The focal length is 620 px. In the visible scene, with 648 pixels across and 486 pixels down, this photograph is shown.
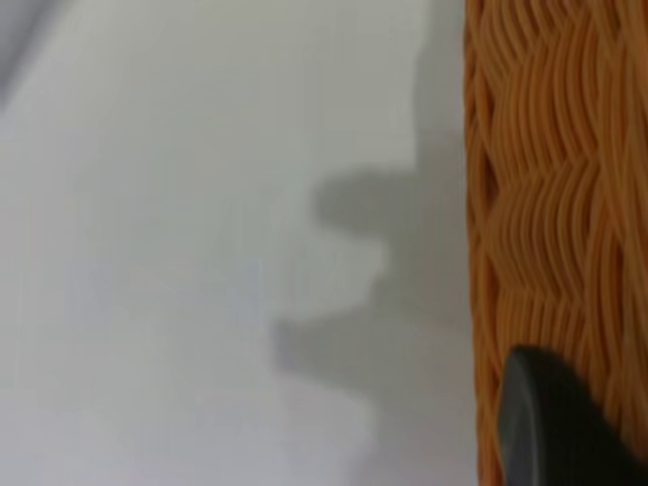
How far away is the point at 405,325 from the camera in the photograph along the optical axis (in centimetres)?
30.5

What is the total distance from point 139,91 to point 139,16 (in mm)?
38

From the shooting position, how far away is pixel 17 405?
33.1 centimetres

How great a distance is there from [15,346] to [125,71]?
155mm

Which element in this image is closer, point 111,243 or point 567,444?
point 567,444

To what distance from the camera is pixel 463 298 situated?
301mm

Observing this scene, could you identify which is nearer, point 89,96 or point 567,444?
point 567,444

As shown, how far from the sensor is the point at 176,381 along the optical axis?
32.1 centimetres

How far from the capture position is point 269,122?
310 mm

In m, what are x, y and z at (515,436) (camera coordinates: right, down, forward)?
(0.034, 0.034, 0.114)

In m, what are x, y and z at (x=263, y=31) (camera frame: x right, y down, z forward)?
(-0.033, -0.109, 0.310)

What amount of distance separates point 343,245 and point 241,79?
9.8cm

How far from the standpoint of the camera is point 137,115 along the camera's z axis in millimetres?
320

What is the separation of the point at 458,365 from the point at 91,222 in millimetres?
200

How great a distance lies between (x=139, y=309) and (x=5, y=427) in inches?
3.86

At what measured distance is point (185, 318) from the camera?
0.32 meters

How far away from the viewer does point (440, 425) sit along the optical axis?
11.99 inches

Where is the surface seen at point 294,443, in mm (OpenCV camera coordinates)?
(-19, 98, 314)

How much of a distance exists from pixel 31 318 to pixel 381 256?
186 millimetres

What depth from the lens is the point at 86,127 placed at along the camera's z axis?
0.32m
